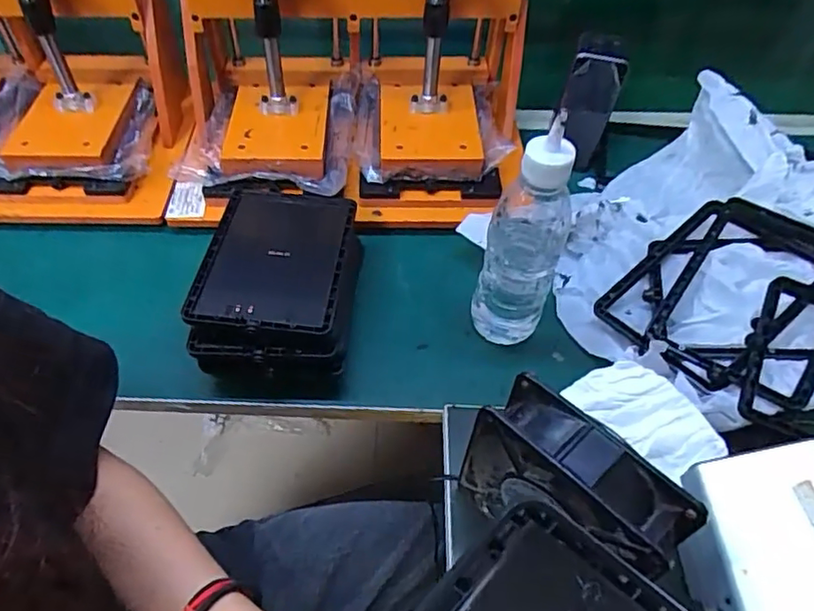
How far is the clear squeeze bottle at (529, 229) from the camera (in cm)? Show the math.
Endpoints: (564, 112), (492, 343)
True size: about 18.7 cm
Apparent size = sqrt((564 - 492)^2 + (343 - 112)^2) = 242 px
Focal length: about 580 px
Depth = focal length * true size / apparent size = 580 * 18.7 / 242 = 44.8 cm
